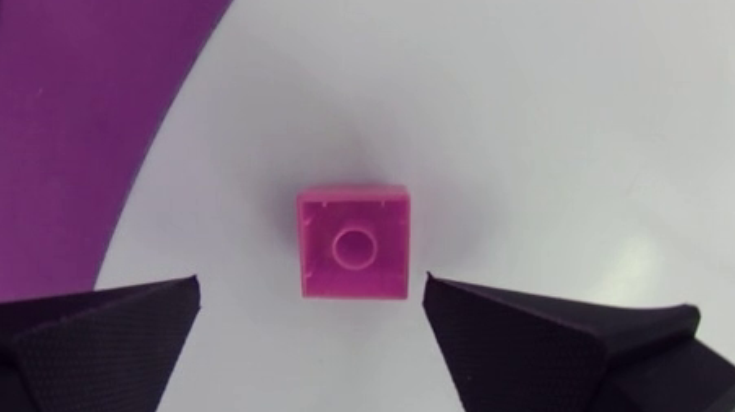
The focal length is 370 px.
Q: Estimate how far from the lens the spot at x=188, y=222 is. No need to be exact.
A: 132 millimetres.
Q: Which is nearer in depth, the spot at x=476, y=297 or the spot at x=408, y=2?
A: The spot at x=476, y=297.
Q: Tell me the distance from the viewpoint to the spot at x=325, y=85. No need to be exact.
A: 119 millimetres.
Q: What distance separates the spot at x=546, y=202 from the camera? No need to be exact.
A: 125 millimetres.
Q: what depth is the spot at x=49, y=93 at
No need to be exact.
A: 120 millimetres.
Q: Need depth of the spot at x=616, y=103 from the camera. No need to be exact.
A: 116 millimetres.
